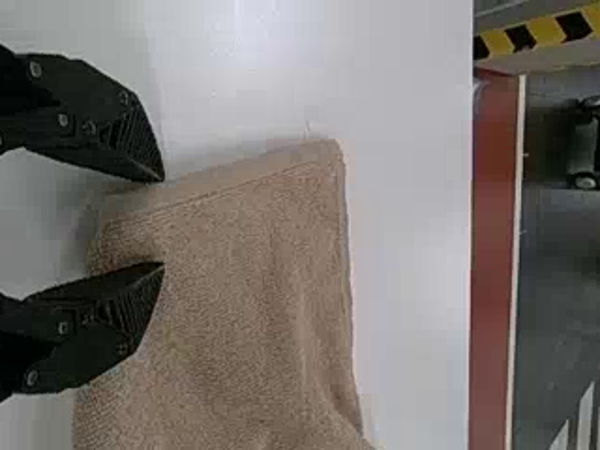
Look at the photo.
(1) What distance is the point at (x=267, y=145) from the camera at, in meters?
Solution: 0.26
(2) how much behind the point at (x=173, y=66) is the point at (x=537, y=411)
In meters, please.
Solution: 3.13
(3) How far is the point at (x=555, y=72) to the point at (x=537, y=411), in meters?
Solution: 2.71
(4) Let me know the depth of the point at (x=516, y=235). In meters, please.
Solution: 2.68
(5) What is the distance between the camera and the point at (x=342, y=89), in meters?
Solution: 0.29
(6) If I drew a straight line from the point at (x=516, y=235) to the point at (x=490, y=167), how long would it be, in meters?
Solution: 0.65
